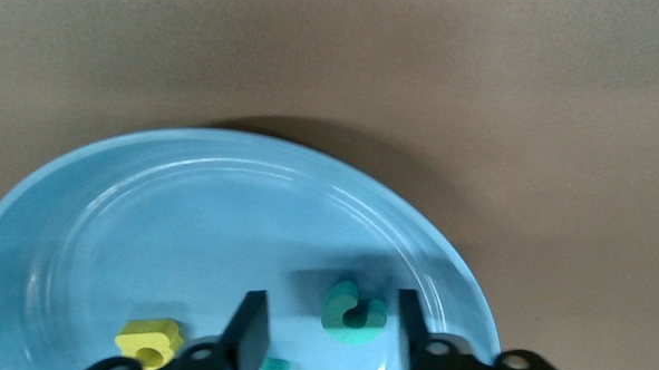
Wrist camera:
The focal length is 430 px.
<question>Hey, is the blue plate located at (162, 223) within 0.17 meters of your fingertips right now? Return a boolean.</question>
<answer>true</answer>
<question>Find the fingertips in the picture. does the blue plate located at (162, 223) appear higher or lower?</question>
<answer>higher</answer>
